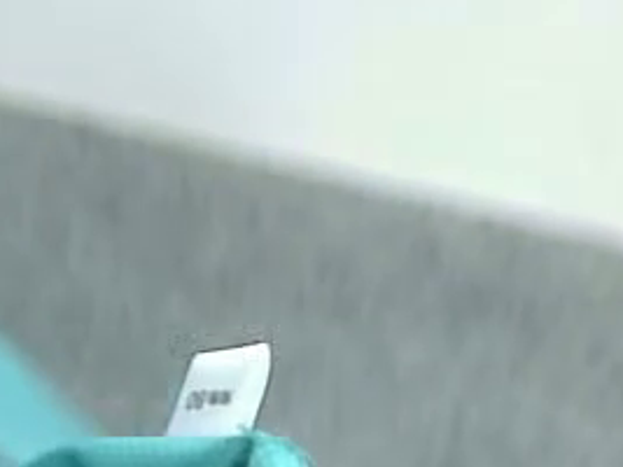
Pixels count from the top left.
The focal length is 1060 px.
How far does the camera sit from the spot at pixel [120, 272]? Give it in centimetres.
48.0 centimetres
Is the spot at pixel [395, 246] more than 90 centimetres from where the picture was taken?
No
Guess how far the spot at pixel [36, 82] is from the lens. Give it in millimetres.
555 millimetres
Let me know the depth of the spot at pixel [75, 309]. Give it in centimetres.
45.9 centimetres
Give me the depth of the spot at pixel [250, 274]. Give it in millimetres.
483 millimetres
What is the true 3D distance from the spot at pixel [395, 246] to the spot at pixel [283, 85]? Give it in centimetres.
9.4 centimetres
